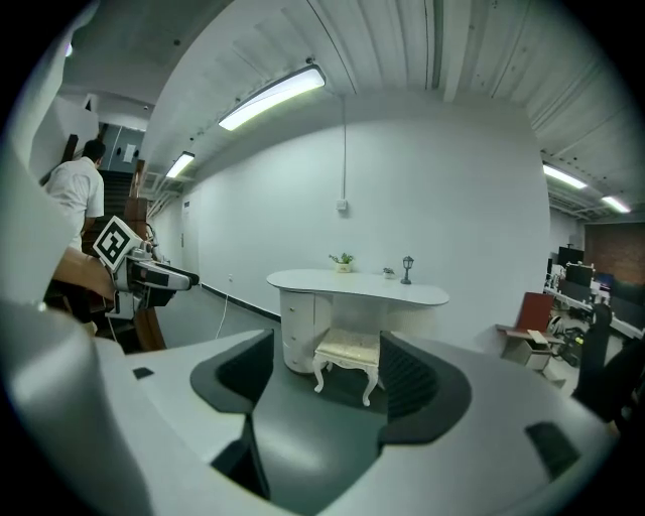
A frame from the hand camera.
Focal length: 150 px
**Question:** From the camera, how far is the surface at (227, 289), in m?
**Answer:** 2.321 m.

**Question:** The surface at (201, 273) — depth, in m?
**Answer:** I'd say 2.777 m.

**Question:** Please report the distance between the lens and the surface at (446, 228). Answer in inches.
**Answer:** Around 39.5 in.

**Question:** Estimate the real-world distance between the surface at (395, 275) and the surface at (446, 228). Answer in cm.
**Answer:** About 56.8 cm.

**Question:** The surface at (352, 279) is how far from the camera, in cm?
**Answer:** 109.7 cm from the camera.

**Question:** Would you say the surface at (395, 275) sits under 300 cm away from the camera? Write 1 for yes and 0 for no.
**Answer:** 1

